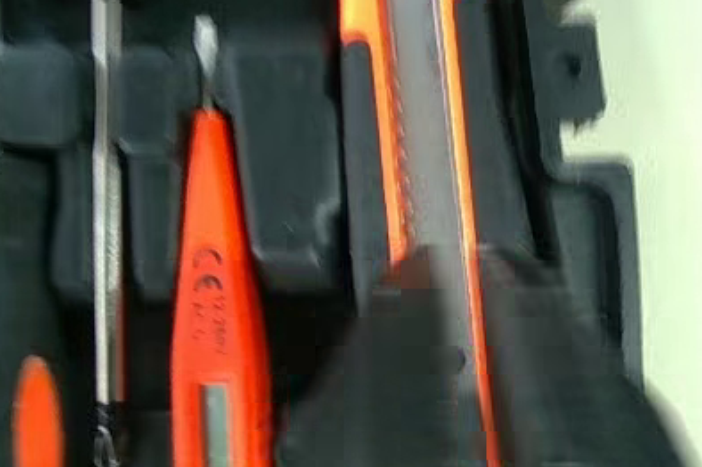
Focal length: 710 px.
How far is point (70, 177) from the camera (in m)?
0.131
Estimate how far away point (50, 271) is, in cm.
13.0
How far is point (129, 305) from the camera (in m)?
0.132
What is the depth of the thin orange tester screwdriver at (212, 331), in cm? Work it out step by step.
True size ≈ 1.6 cm
Opposite edges: (173, 331), (266, 331)
Apparent size = 266 - 173 = 93 px
Distance from the camera = focal length · true size / apparent size = 710 · 1.6 / 93 = 12.2 cm
